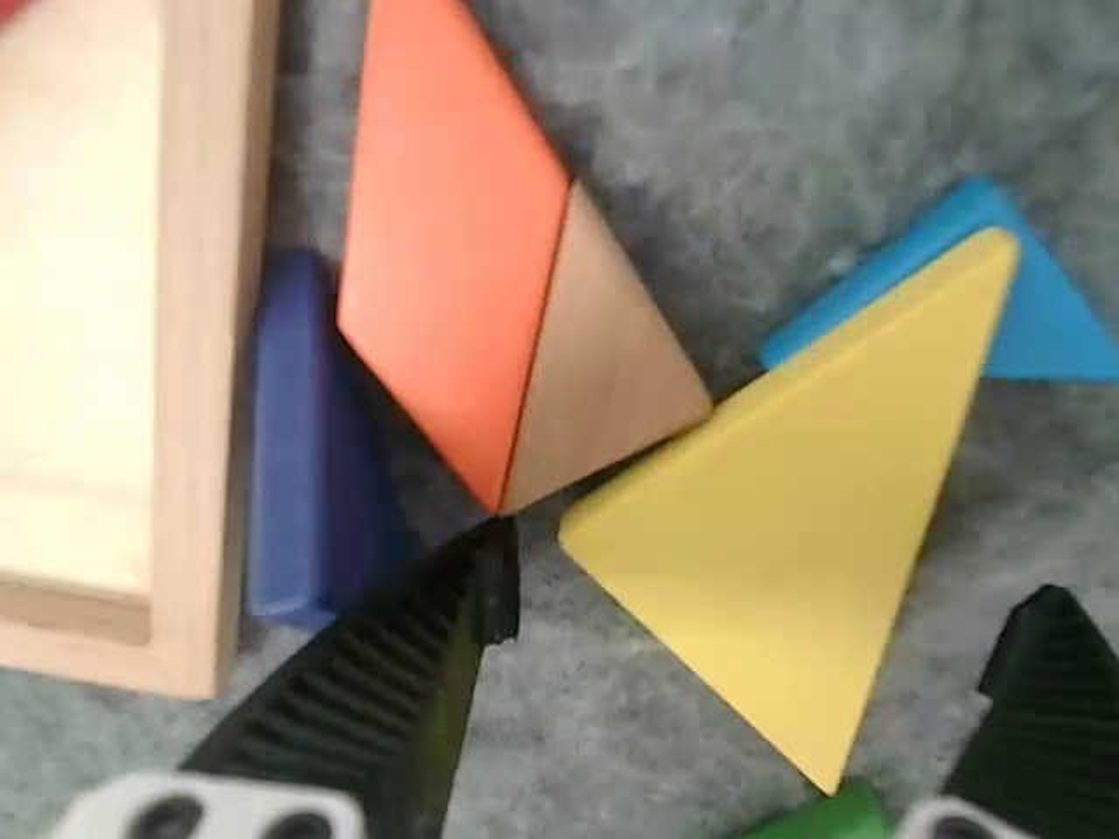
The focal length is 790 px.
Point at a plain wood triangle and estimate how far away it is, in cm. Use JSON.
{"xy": [604, 366], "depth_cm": 10.4}
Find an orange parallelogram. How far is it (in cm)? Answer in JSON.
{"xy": [446, 298], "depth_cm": 10.1}
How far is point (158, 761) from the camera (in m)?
0.144
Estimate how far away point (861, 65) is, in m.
0.098
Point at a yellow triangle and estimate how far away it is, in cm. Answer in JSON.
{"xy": [803, 523], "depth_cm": 11.3}
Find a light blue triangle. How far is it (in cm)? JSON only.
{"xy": [1051, 322], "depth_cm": 10.3}
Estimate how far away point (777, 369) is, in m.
0.107
